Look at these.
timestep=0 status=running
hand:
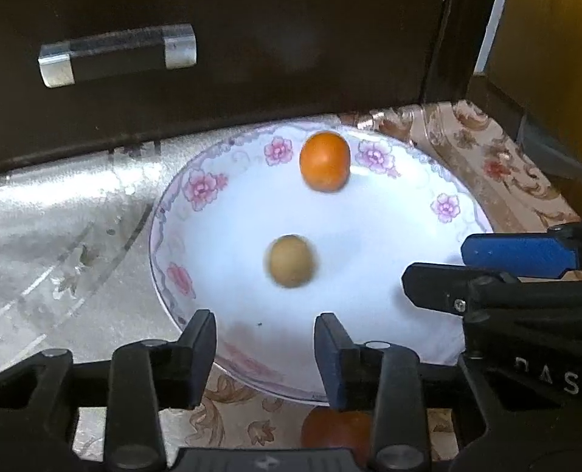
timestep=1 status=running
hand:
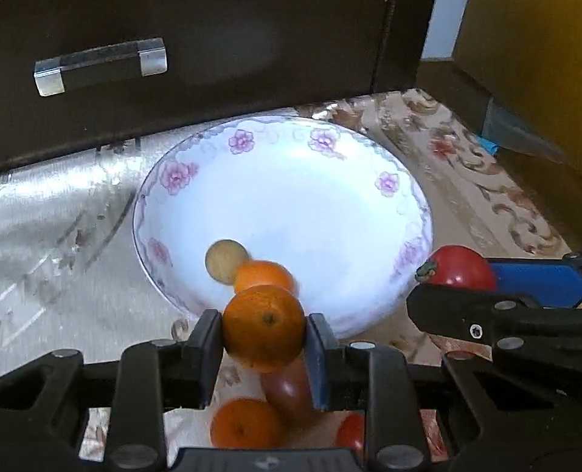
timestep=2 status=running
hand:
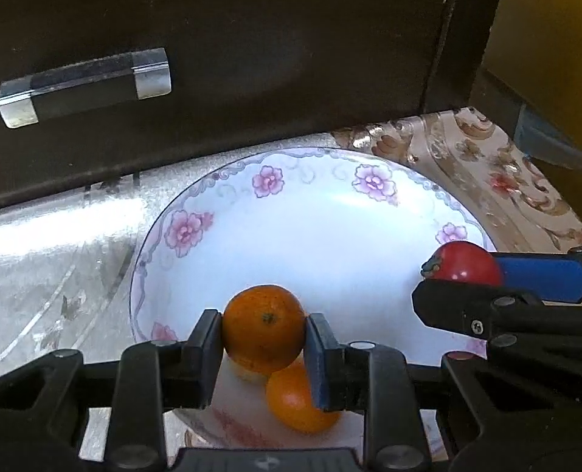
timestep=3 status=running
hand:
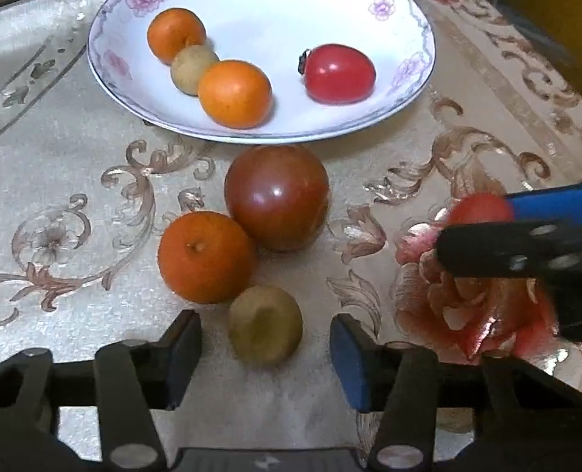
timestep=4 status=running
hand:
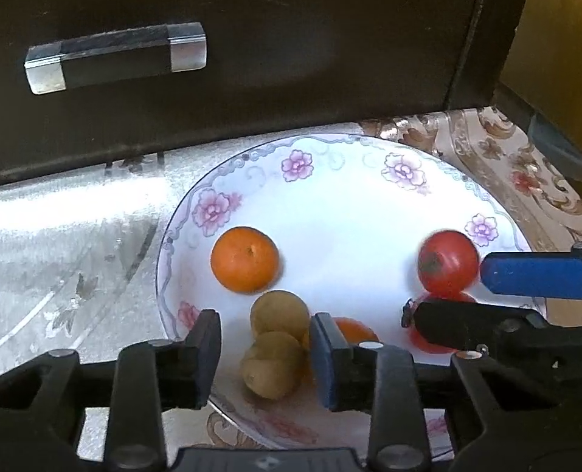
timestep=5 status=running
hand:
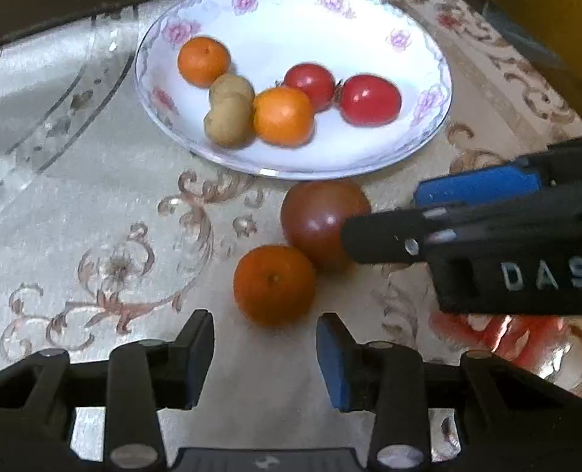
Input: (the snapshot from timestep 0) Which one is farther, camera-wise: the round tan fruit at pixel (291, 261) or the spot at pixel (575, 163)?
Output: the spot at pixel (575, 163)
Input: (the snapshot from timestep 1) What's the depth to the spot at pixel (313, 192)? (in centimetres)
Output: 31.9 cm
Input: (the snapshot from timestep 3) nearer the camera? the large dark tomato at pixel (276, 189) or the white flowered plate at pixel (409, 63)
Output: the large dark tomato
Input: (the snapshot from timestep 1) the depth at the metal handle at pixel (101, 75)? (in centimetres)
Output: 26.9 cm
